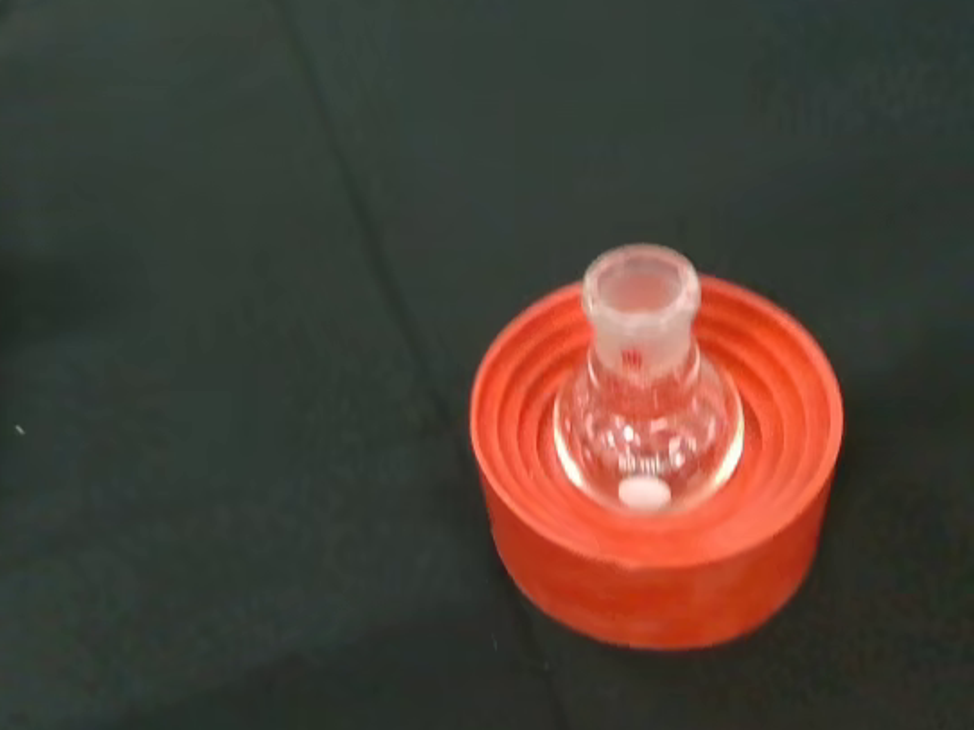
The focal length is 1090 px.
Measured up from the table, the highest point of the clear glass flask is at 9.7 centimetres.
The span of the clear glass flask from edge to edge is 4.1 centimetres.
